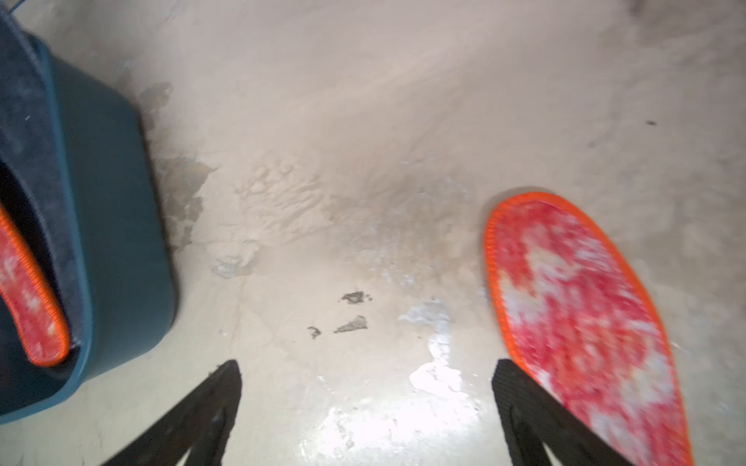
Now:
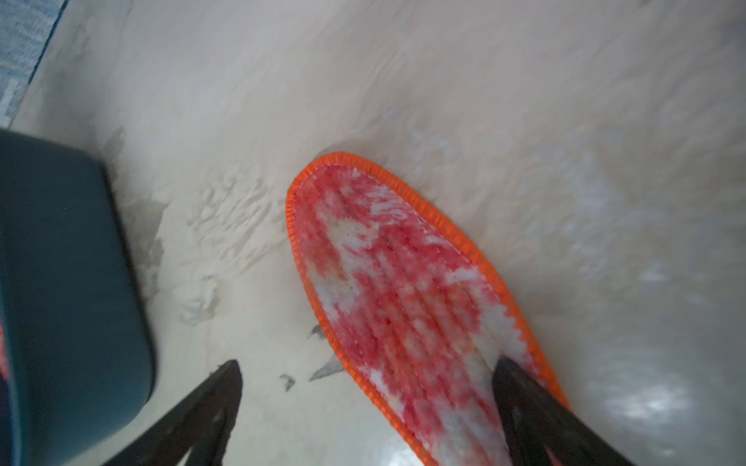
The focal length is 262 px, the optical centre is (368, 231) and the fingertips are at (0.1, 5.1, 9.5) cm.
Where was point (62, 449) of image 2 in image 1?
[107, 361]
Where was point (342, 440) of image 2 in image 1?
[353, 377]
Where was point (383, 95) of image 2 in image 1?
[430, 144]
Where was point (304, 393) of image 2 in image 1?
[327, 341]
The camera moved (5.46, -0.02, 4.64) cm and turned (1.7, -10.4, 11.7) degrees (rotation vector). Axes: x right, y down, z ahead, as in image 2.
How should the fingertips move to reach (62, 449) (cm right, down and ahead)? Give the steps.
Same point in image 1: (107, 361)
Lens distortion: small
With the camera's turn undone = (107, 361) rotated by (-1.7, 10.4, -11.7) degrees = (211, 393)
Disparity in x = 211 − 62 = 149 px
Pixels from centre = 211 − 368 = -157 px
Depth = (focal length × move right − pixels from centre × move ahead) / disparity = (262 × 5.46 − (-157) × 4.64) / 149 = (1430.52 − (-728.48)) / 149 = 2159 / 149 = 14.5 cm
Right of the camera ≈ -17.0 cm
Down from the camera ≈ 11.3 cm
Offset = (right, down, depth) − fingertips = (-17.0, 11.3, 14.5) − (0.1, 5.1, 9.5) = (-17.1, 6.2, 5.0) cm
Would closing now pinch that exact spot? no
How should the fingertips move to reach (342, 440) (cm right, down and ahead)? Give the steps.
Same point in image 1: (353, 377)
Lens distortion: small
With the camera's turn undone = (353, 377) rotated by (-1.7, 10.4, -11.7) degrees = (433, 385)
Disparity in x = 433 − 342 = 91 px
Pixels from centre = 433 − 368 = 65 px
Depth = (focal length × move right − pixels from centre × move ahead) / disparity = (262 × 5.46 − 65 × 4.64) / 91 = (1430.52 − 301.6) / 91 = 1128.92 / 91 = 12.4 cm
Right of the camera ≈ -1.2 cm
Down from the camera ≈ 9.3 cm
Offset = (right, down, depth) − fingertips = (-1.2, 9.3, 12.4) − (0.1, 5.1, 9.5) = (-1.3, 4.2, 2.9) cm
Would closing now pinch that exact spot? no
